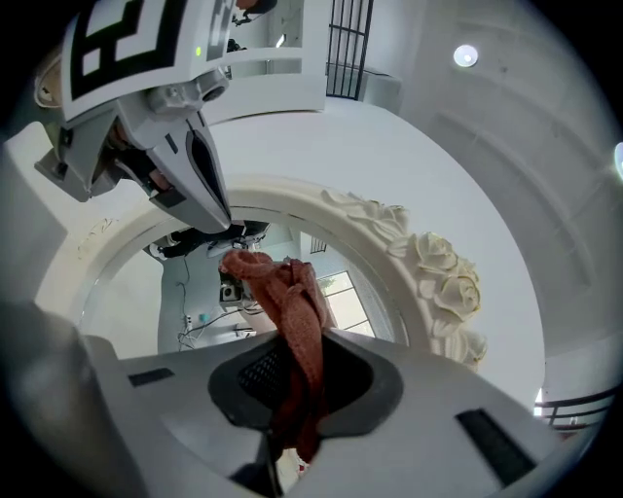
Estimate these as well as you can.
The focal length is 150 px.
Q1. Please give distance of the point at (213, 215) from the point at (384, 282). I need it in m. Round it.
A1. 0.18

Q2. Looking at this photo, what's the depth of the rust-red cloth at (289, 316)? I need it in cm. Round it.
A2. 8

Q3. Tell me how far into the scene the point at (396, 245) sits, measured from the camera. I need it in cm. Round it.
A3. 14

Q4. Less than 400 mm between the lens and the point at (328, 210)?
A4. yes

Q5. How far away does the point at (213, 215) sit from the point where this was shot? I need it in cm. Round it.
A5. 10

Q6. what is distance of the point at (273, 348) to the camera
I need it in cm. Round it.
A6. 7

